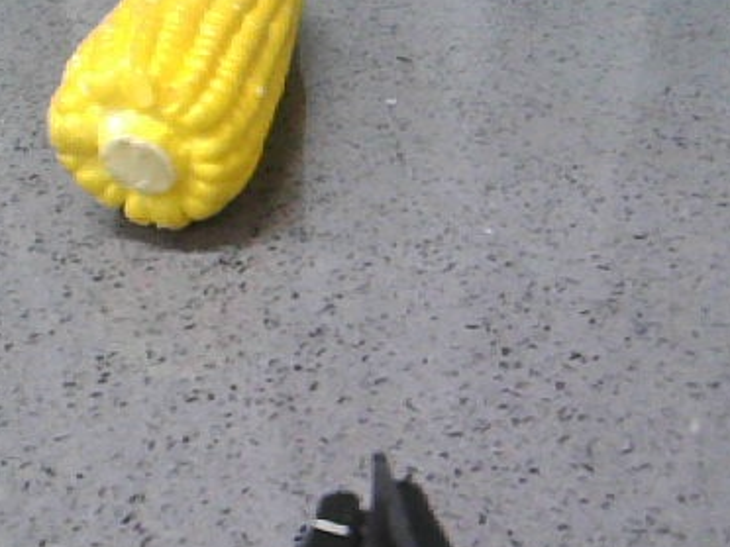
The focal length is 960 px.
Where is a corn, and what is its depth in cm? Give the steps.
Position in the image: (183, 67)
Edge pixels: (94, 28), (278, 109)
Apparent size = √((278 - 94)² + (109 - 28)²) = 201 px
Actual size ≈ 4.9 cm
Distance = focal length · actual size / apparent size = 960 · 4.9 / 201 = 23.4 cm
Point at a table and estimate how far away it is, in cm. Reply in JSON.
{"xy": [679, 242], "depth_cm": 24.6}
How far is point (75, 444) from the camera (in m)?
0.187
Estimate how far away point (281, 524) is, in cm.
17.1
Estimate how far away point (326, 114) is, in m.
0.303
